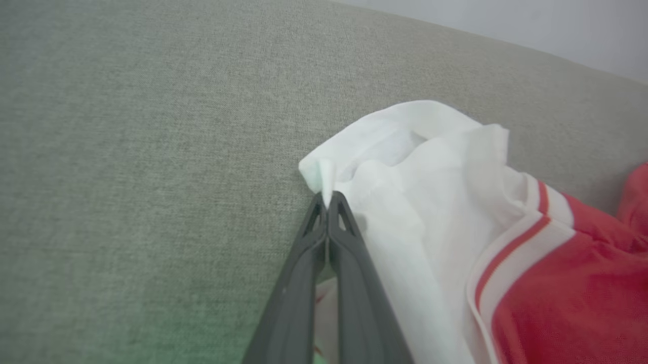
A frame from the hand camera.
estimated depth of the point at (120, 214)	9.5 cm
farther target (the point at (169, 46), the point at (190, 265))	the point at (169, 46)
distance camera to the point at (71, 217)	9.1 cm
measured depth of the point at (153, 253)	9.1 cm
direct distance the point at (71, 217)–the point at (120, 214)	1.8 cm
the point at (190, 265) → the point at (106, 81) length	11.0 cm
